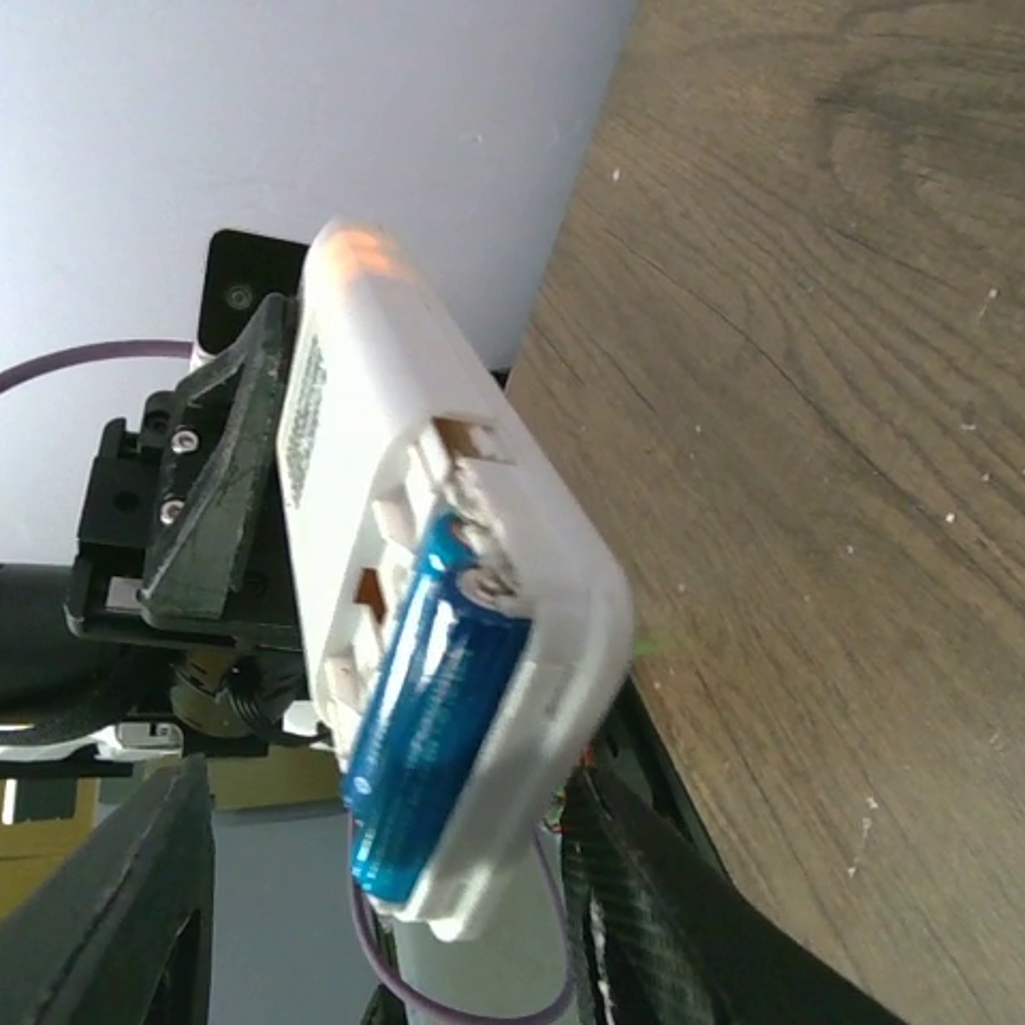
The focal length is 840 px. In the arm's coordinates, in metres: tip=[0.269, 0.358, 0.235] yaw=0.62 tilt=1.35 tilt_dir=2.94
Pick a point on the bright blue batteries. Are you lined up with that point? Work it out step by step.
Bright blue batteries: at (445, 705)
Where the gripper would land if it went straight down: (421, 813)
Gap right in the picture ~ 0.021 m
Gap up in the picture ~ 0.009 m
Picture right, in the arm's axes = (cos(yaw), sin(yaw)) = (cos(0.62), sin(0.62)) = (0.814, 0.581)
Picture up, in the arm's axes = (-sin(yaw), cos(yaw)) = (-0.581, 0.814)
Move = gap right * picture right + gap up * picture up = 0.021 * (0.814, 0.581) + 0.009 * (-0.581, 0.814) = (0.012, 0.020) m
Target = tip + move = (0.269, 0.358) + (0.012, 0.020) = (0.281, 0.378) m
Distance to move = sqrt(0.012**2 + 0.020**2) = 0.023 m
Lined up (within 0.02 m)? 0.023 >= 0.02, so no
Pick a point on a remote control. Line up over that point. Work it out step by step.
Remote control: at (413, 470)
Where the gripper would land if it went straight down: (421, 813)
Gap right in the picture ~ 0.013 m
Gap up in the picture ~ 0.037 m
Picture right, in the arm's axes = (cos(yaw), sin(yaw)) = (cos(0.62), sin(0.62)) = (0.814, 0.581)
Picture up, in the arm's axes = (-sin(yaw), cos(yaw)) = (-0.581, 0.814)
Move = gap right * picture right + gap up * picture up = 0.013 * (0.814, 0.581) + 0.037 * (-0.581, 0.814) = (-0.011, 0.038) m
Target = tip + move = (0.269, 0.358) + (-0.011, 0.038) = (0.258, 0.396) m
Distance to move = sqrt((-0.011)**2 + 0.038**2) = 0.040 m
Lined up to begin with (within 0.02 m)? 0.040 >= 0.02, so no
